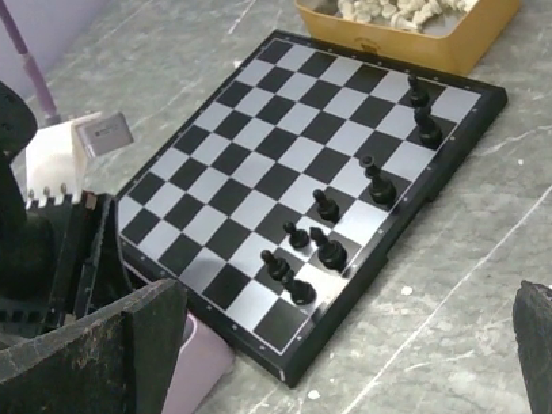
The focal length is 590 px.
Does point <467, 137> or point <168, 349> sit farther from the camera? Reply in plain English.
Probably point <467, 137>.

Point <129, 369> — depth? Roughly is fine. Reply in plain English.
I'd estimate 12 centimeters.

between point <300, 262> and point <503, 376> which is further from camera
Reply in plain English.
point <300, 262>

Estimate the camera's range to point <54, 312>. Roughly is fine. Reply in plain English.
I'd estimate 38 centimeters.

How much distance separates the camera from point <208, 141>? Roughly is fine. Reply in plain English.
It's roughly 57 centimeters from the lens.

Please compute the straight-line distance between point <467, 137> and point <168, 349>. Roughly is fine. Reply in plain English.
Roughly 35 centimeters.

